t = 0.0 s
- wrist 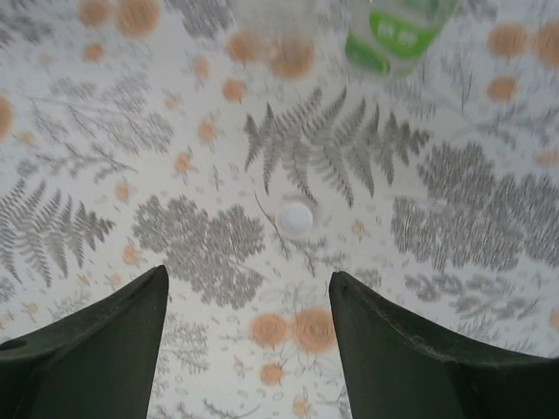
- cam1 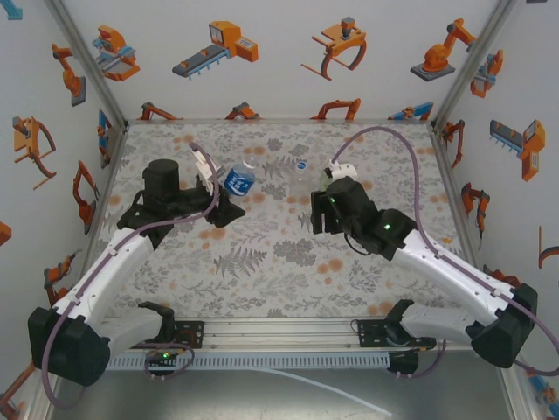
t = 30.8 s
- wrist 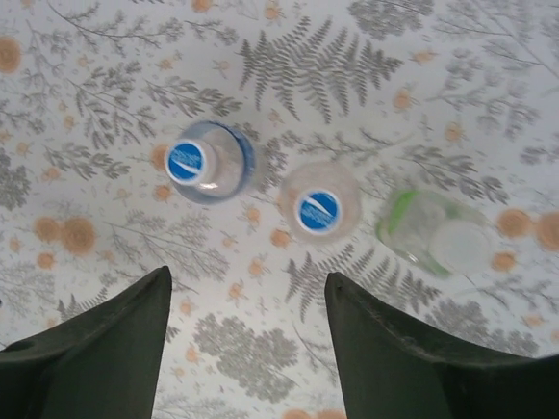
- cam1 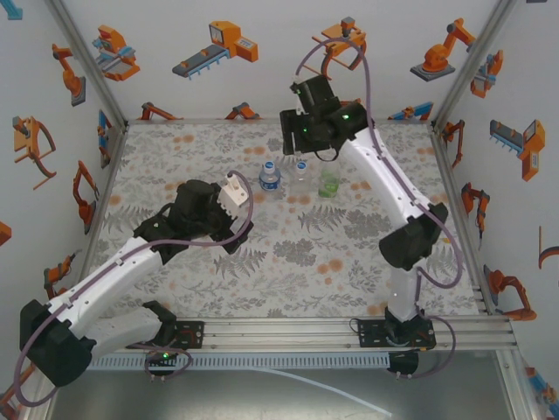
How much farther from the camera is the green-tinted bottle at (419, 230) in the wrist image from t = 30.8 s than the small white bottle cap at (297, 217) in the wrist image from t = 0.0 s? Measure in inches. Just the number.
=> 2.1
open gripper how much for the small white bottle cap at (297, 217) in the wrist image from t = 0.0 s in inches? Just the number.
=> 1.2
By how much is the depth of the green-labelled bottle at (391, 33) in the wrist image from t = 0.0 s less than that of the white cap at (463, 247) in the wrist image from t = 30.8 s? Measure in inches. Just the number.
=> 5.2
